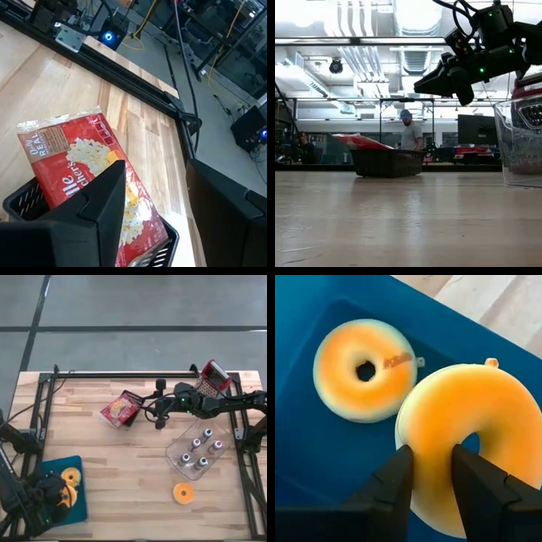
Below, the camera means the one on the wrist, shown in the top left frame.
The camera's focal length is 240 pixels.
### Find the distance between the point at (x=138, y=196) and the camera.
Approx. 260 millimetres

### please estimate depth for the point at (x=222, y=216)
Approx. 73 millimetres

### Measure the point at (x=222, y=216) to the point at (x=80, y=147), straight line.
Approx. 190 millimetres

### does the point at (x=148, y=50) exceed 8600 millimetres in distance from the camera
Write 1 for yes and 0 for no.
0

